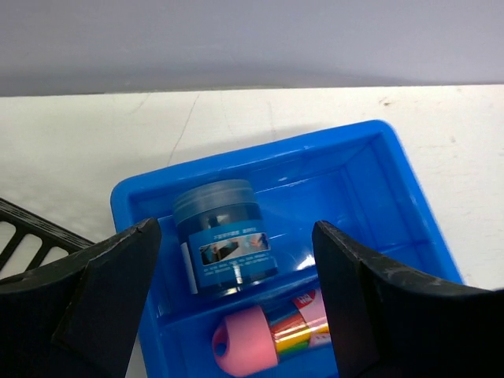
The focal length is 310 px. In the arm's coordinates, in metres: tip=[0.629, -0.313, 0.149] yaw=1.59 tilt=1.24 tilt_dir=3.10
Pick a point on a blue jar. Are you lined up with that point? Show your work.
Blue jar: at (224, 237)
Going straight down, the gripper lands at: (225, 245)
Gap right in the picture: about -0.001 m
Gap up in the picture: about 0.005 m
Picture right, in the arm's axes = (cos(yaw), sin(yaw)) = (cos(1.59), sin(1.59)) = (-0.019, 1.000)
Picture up, in the arm's axes = (-sin(yaw), cos(yaw)) = (-1.000, -0.019)
Move = gap right * picture right + gap up * picture up = -0.001 * (-0.019, 1.000) + 0.005 * (-1.000, -0.019) = (-0.005, -0.001) m
New position = tip + move = (0.629, -0.313) + (-0.005, -0.001) = (0.624, -0.314) m
Distance to move = sqrt((-0.005)^2 + (-0.001)^2) = 0.005 m
Lined up (within 0.02 m)? 0.005 < 0.02, so yes
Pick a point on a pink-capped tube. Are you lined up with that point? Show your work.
Pink-capped tube: at (248, 342)
Going straight down, the gripper lands at: (225, 245)
Gap right in the picture: about 0.019 m
Gap up in the picture: about -0.059 m
Picture right, in the arm's axes = (cos(yaw), sin(yaw)) = (cos(1.59), sin(1.59)) = (-0.019, 1.000)
Picture up, in the arm's axes = (-sin(yaw), cos(yaw)) = (-1.000, -0.019)
Move = gap right * picture right + gap up * picture up = 0.019 * (-0.019, 1.000) + (-0.059) * (-1.000, -0.019) = (0.059, 0.020) m
New position = tip + move = (0.629, -0.313) + (0.059, 0.020) = (0.688, -0.293) m
Distance to move = sqrt(0.059^2 + 0.020^2) = 0.062 m
Lined up (within 0.02 m)? 0.062 >= 0.02, so no
